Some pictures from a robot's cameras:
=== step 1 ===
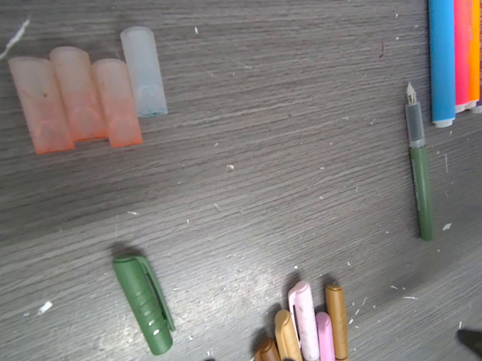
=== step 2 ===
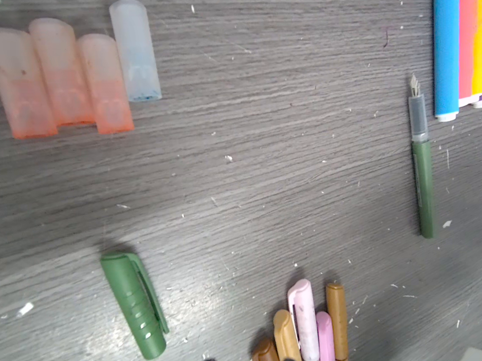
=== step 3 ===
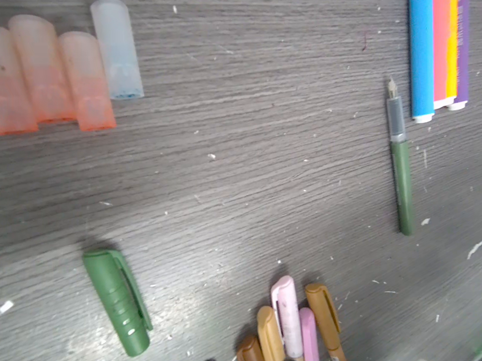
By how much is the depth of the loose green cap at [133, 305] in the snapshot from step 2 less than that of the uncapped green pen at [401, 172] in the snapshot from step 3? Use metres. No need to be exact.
0.09 m.
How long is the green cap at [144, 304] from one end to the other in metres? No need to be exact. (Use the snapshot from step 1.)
Around 0.06 m.
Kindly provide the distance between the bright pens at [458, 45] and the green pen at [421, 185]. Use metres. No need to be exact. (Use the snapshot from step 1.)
Around 0.10 m.
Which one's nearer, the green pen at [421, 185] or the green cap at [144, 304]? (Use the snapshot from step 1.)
The green cap.
